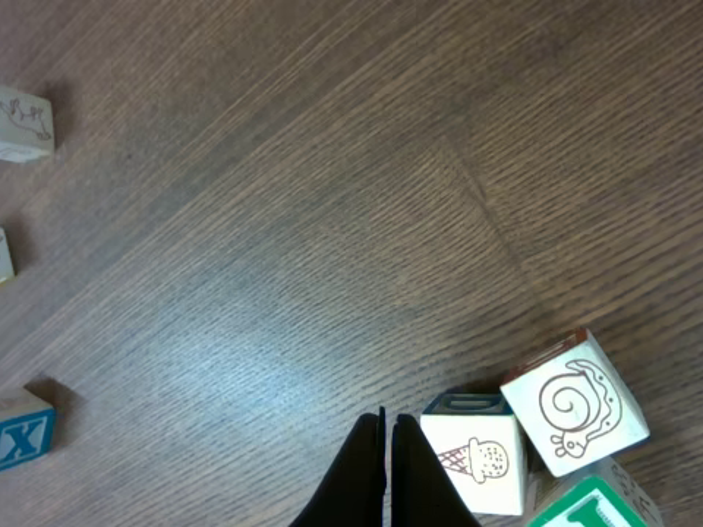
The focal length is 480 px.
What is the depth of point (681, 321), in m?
0.15
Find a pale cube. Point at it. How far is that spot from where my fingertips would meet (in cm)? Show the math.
Where the fingertips would meet: at (386, 436), depth ≈ 9.5 cm
Pale cube: at (570, 397), depth ≈ 13.5 cm
Ahead = object depth − fingertip depth = 13.5 − 9.5 = 4.0 cm
Right of the fingertips ≈ 5.2 cm
Down from the fingertips ≈ 0.4 cm
Total distance = √(ahead² + right² + down²) = √(4.0² + 5.2² + 0.4²) = 6.6 cm
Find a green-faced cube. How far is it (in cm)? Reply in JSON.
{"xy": [3, 116], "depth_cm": 23.7}
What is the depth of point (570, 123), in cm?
16.4
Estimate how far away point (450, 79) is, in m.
0.18
